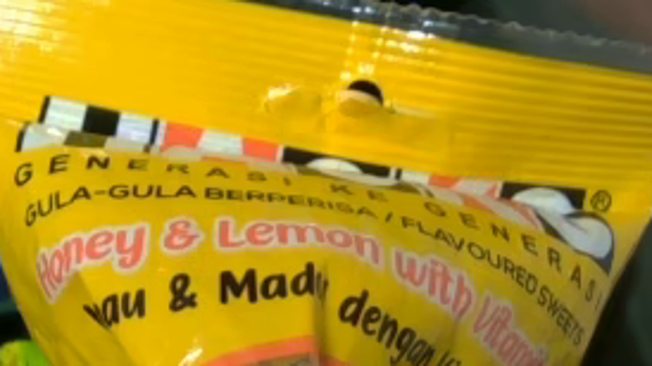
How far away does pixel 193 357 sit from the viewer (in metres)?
0.089

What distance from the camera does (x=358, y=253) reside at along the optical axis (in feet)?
0.324

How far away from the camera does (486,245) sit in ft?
0.366

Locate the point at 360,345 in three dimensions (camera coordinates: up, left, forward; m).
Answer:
(-0.020, -0.004, 0.093)

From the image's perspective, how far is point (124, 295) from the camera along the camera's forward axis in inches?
3.74

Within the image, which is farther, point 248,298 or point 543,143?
point 543,143

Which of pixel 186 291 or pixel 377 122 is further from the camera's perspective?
pixel 377 122

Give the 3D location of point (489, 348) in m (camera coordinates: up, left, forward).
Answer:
(-0.023, -0.022, 0.105)

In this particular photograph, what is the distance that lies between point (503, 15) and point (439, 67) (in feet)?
0.259

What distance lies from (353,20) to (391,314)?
0.045 m

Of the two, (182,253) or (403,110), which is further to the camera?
(403,110)

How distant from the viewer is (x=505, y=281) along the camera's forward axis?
110 mm

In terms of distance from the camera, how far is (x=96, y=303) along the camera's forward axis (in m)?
0.095

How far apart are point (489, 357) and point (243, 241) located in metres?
0.037

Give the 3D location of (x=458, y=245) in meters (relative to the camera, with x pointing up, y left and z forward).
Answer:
(-0.009, -0.018, 0.108)

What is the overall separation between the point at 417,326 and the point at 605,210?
0.046 m

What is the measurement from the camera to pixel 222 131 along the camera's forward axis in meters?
0.114

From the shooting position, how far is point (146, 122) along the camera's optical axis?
113mm

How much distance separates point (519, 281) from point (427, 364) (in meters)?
0.022

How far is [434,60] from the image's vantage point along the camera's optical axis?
0.118 metres
